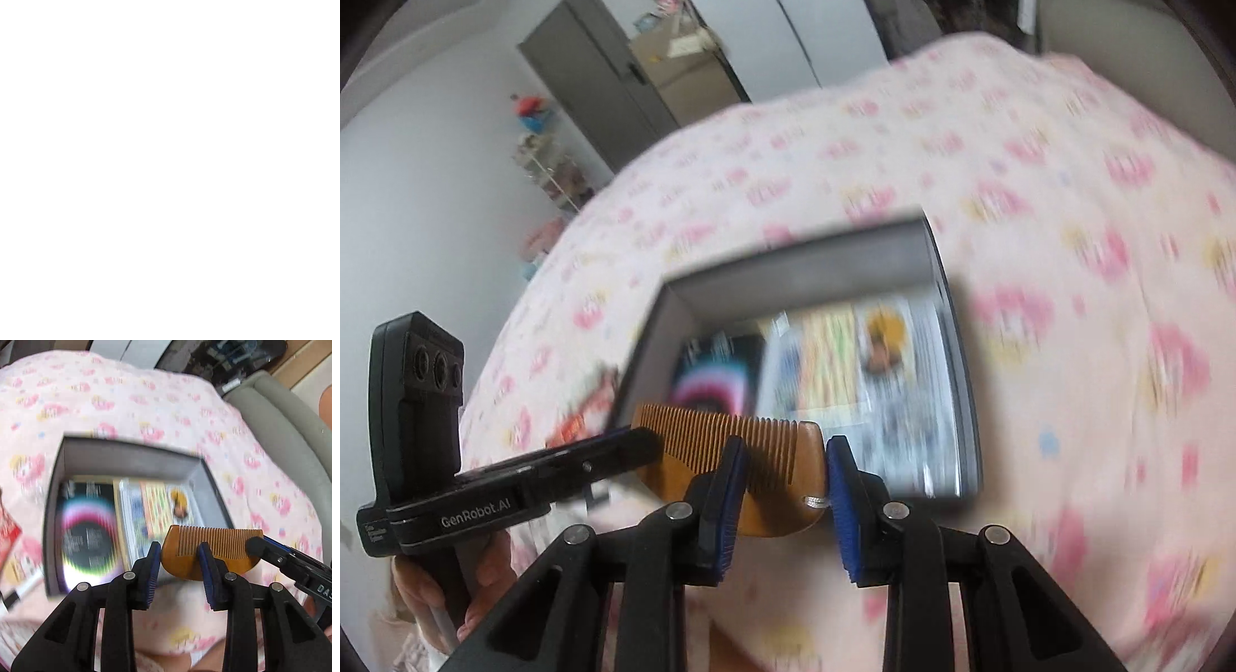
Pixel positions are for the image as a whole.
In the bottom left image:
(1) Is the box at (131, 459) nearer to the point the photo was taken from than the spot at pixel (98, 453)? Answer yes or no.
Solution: no
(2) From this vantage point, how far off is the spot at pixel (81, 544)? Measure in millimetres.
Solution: It's 207 millimetres away.
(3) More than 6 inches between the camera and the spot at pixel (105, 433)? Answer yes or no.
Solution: yes
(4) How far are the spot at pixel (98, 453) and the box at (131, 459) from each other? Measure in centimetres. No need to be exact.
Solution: About 7 centimetres.
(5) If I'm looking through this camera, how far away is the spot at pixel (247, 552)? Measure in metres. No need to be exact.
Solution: Maybe 0.13 metres.
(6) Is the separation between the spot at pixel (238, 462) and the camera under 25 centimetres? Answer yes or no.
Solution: no
